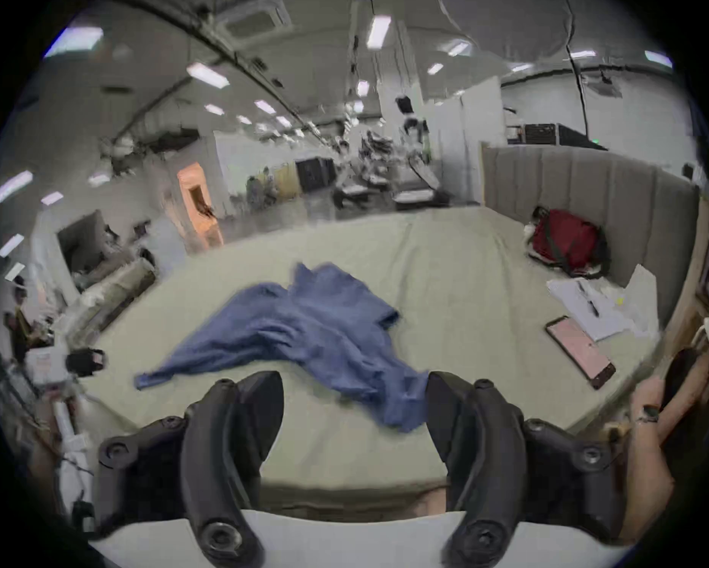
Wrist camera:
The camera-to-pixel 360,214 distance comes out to 10.7 feet.
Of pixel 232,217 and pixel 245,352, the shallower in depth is pixel 245,352.
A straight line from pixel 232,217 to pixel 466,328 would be 25.3 feet long.
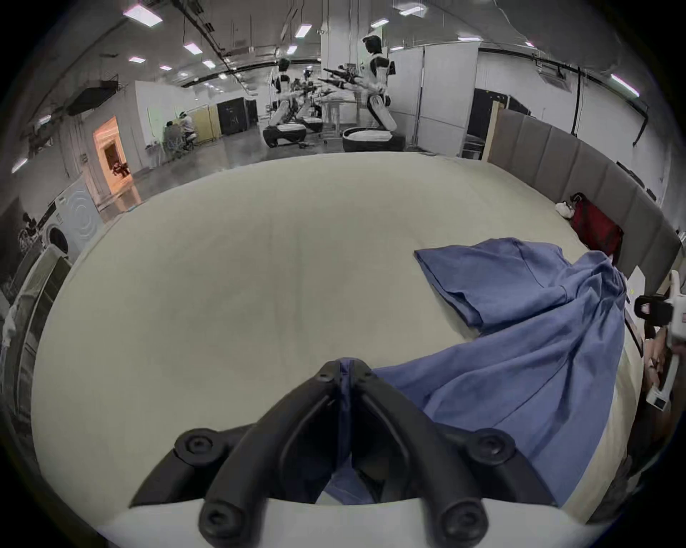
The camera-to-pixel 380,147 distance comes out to 6.3 feet.
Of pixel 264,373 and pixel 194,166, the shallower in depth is pixel 264,373.
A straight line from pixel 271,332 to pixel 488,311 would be 0.7 feet long.
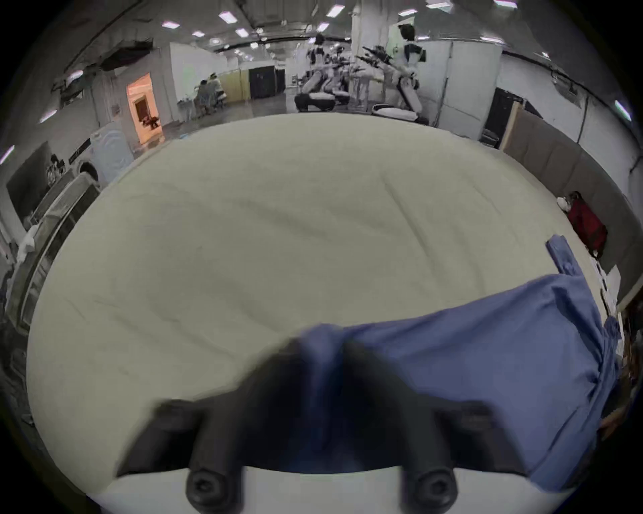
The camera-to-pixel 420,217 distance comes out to 0.6 feet.
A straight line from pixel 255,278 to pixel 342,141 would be 1.1 feet long.
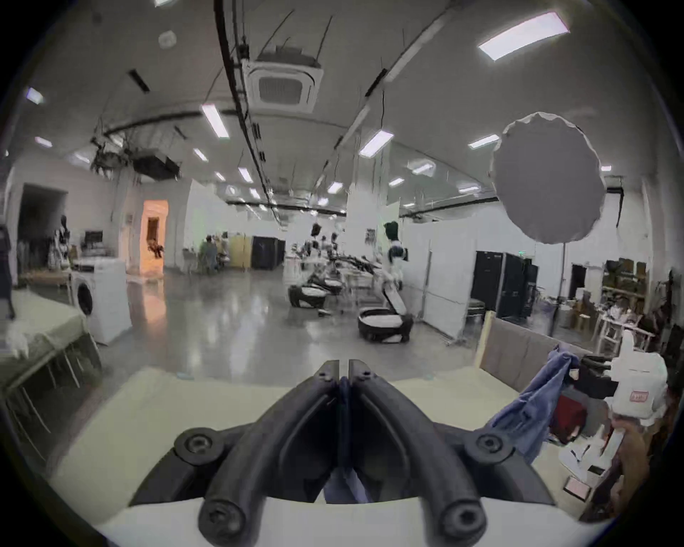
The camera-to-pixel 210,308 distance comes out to 9.8 feet.
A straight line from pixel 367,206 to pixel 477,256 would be 11.3 feet long.
